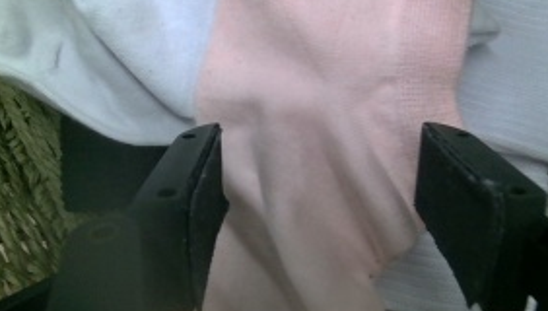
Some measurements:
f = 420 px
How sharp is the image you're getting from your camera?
It's rather soft and grainy, with little fine detail in the fabric.
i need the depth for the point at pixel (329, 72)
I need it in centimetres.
11.3 centimetres, roughly.
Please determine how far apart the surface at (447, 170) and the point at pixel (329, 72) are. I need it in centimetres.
~4.5 centimetres
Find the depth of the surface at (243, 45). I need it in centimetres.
Roughly 12.3 centimetres from the viewpoint.
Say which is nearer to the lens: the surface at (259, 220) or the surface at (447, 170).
The surface at (447, 170) is closest.
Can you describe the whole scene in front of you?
My two dark gripper fingers are open on either side of a piece of pale pink fabric with a ribbed-looking section. Other light-coloured cloth, white to pale blue, lies around it. A greenish-brown woven surface shows at the left edge.
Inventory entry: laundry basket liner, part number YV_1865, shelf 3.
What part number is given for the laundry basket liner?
The part number given for the liner is YV_1865.
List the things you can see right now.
I can see pink fabric, some whitish cloth, a woven surface at the left, and the black fingers of my gripper.
